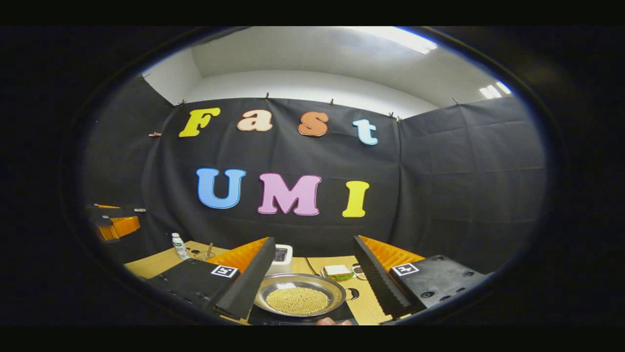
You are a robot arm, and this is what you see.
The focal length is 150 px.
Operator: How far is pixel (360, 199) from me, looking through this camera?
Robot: The camera's distance to pixel (360, 199) comes out to 82.6 centimetres.
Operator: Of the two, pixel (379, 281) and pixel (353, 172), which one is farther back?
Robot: Between pixel (379, 281) and pixel (353, 172), the greater distance from the camera belongs to pixel (353, 172).
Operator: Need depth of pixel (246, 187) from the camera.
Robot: The camera depth at pixel (246, 187) is 72.5 centimetres.
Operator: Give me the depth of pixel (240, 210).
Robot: From the look of it, pixel (240, 210) is 71.8 centimetres from the camera.
